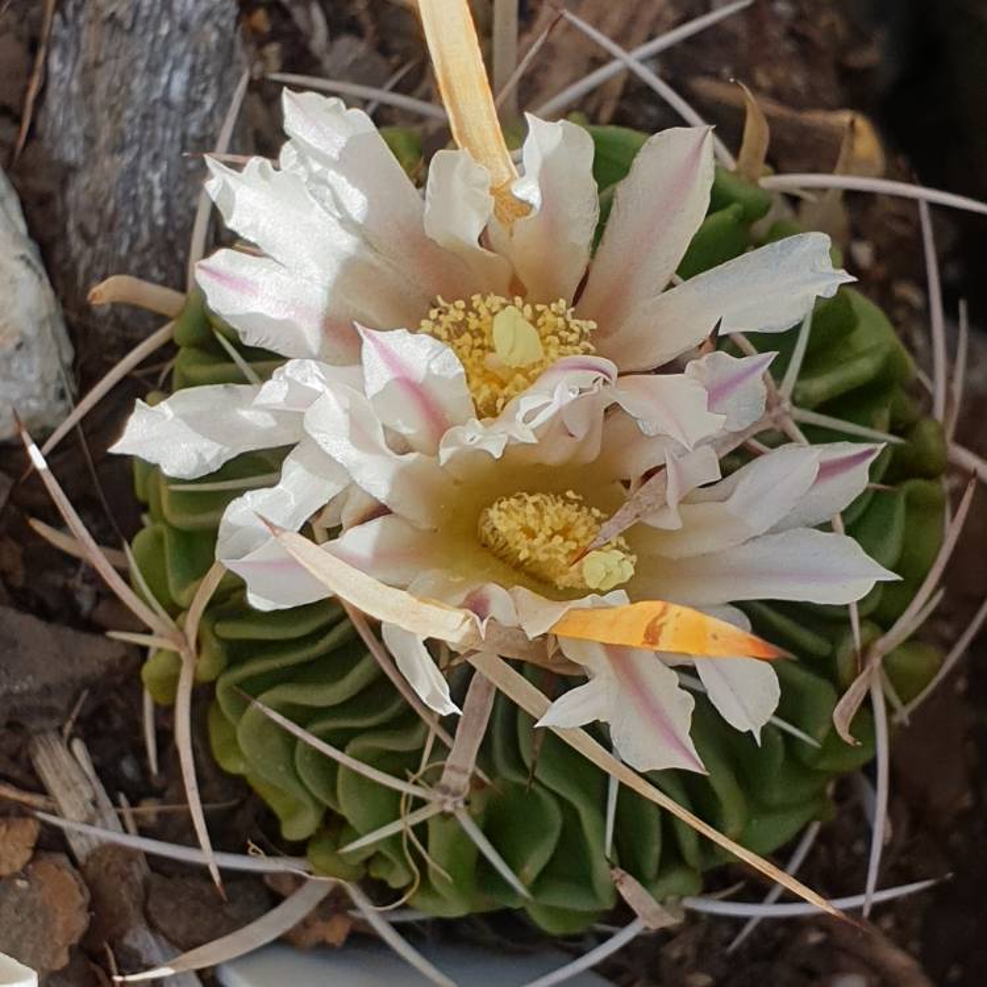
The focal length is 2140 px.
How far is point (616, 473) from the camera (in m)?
0.162
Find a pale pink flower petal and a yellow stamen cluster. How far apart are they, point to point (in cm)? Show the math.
Pale pink flower petal: at (765, 573), depth ≈ 15.7 cm
Yellow stamen cluster: at (506, 342), depth ≈ 15.5 cm
Offset in the image plane ≈ 2.5 cm
Depth offset = 15.7 - 15.5 = 0.2 cm
Distance = √(offset in the image plane² + depth offset²) = √(2.5² + 0.2²) = 2.5 cm
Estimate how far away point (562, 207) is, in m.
0.157
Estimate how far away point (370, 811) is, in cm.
17.7
